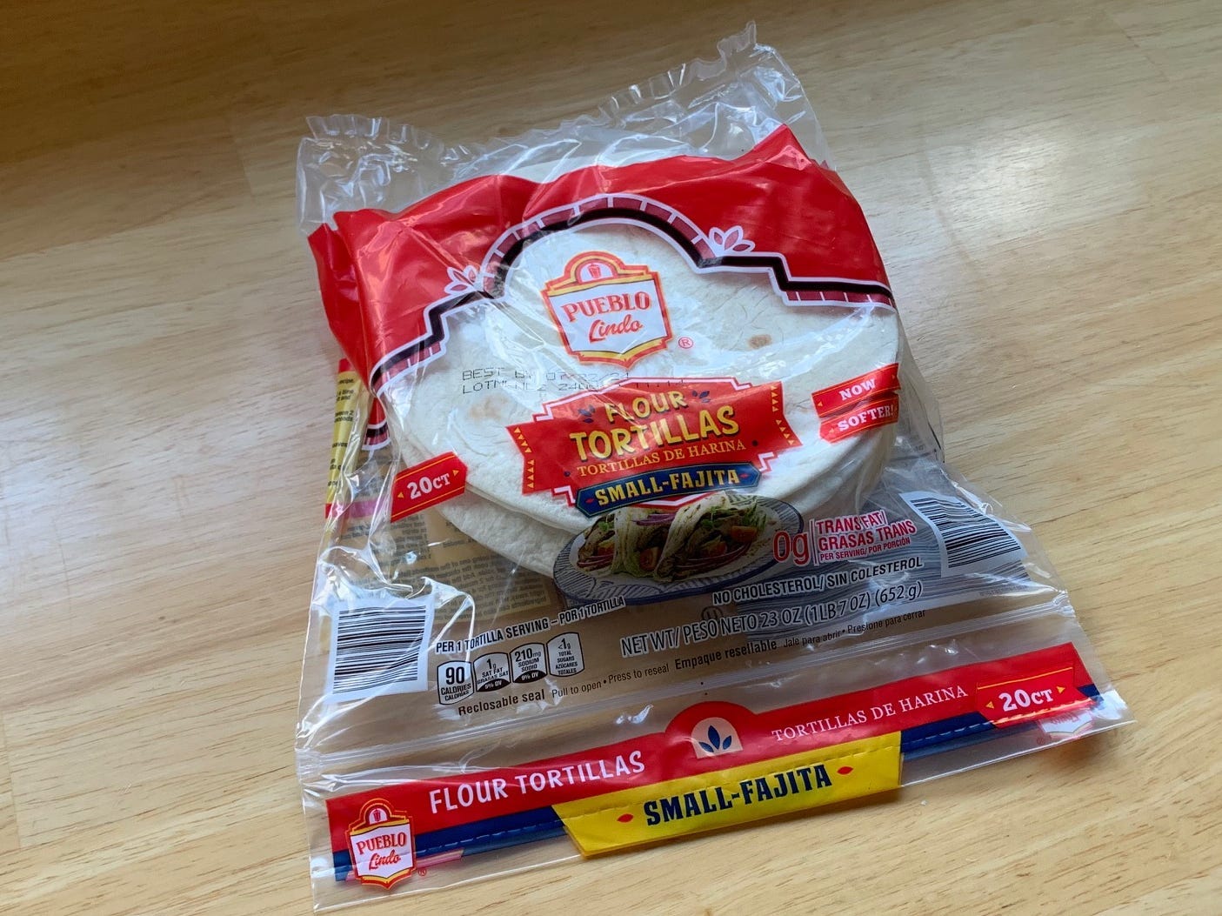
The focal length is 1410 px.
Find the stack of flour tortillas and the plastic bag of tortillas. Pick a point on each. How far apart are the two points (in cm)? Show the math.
Stack of flour tortillas: pixel (697, 349), depth ≈ 41.0 cm
Plastic bag of tortillas: pixel (639, 499), depth ≈ 38.7 cm
Offset in the image plane ≈ 4.7 cm
Depth offset = 41.0 - 38.7 = 2.3 cm
Distance = √(offset in the image plane² + depth offset²) = √(4.7² + 2.3²) = 5.2 cm
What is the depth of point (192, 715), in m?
0.413
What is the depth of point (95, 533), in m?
0.439
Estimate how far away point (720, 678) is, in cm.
41.4
